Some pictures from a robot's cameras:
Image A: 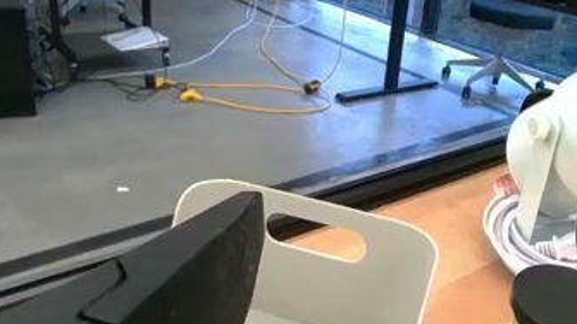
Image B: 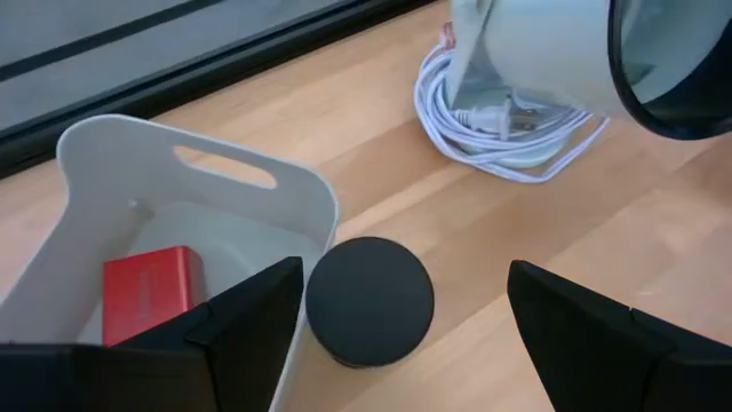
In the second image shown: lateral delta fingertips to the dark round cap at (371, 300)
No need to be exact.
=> left 10 mm
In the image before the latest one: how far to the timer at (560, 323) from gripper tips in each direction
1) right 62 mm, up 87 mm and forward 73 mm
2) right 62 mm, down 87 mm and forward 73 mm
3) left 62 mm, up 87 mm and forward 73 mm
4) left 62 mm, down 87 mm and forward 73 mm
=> 2
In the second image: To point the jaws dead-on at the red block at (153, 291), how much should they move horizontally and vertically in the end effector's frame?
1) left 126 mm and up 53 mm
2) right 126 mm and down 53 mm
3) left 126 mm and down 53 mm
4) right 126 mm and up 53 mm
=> 3
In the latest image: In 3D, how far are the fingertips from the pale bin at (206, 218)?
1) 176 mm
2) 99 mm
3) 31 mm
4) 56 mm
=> 1
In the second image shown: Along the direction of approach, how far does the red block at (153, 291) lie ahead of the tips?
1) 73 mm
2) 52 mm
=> 1
